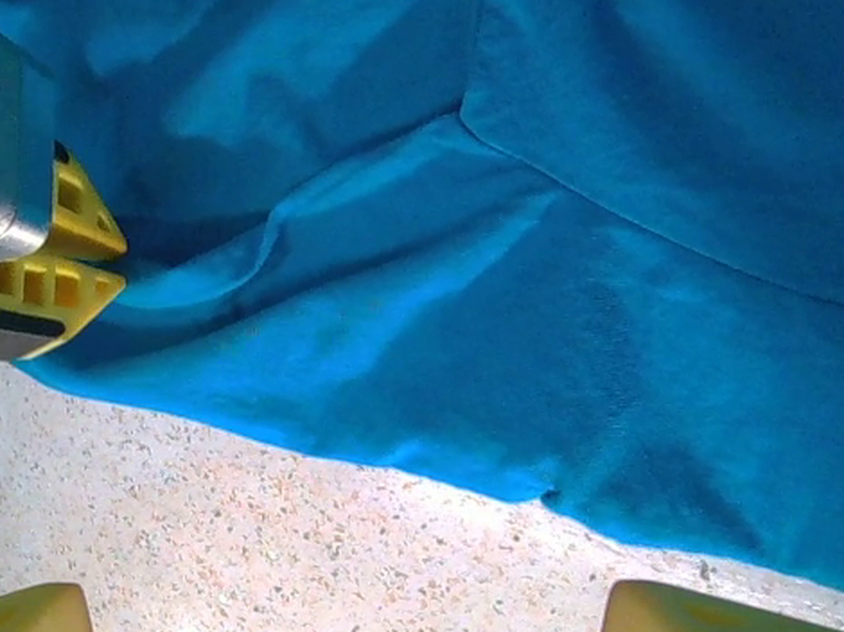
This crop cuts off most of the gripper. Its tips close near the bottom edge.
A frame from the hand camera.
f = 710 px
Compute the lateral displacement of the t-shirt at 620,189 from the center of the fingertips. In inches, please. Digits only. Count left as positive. -2.4
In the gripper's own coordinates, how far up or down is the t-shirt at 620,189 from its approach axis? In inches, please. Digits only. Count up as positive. 1.5
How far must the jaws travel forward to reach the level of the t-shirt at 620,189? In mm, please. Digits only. 87
